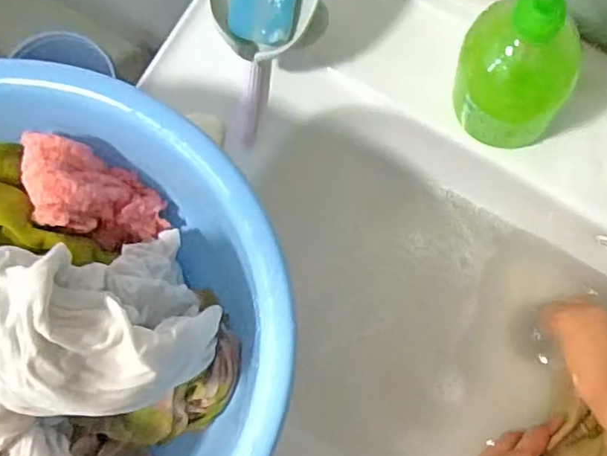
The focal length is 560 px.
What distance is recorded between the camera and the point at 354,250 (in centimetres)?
49.9

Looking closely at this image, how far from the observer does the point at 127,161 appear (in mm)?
435

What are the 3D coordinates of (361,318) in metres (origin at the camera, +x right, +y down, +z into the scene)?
(0.054, 0.080, 0.490)

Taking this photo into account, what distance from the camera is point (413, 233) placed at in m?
0.501

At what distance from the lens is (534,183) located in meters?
0.448

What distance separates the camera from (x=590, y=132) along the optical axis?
0.420m

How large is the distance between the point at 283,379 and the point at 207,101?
257mm

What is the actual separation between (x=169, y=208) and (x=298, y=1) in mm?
178

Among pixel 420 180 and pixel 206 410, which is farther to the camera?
pixel 420 180

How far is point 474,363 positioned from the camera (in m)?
0.478

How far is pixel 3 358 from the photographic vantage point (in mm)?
317

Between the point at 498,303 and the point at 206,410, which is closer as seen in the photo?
the point at 206,410

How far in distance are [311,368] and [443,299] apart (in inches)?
5.19

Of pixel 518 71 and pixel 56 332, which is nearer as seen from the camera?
pixel 56 332

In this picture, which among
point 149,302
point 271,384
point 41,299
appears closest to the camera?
point 41,299

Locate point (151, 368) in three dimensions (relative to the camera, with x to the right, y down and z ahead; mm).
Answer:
(-81, 79, 329)

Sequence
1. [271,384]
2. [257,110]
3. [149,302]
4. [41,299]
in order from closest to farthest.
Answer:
[41,299]
[271,384]
[149,302]
[257,110]

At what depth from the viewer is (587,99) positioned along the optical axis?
419 millimetres

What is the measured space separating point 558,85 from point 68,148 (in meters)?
0.327

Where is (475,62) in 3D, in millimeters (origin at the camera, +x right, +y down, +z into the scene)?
(118, -112, 373)

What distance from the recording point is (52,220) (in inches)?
15.54

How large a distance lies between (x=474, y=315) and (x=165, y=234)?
0.266m

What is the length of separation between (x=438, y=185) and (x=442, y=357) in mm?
155
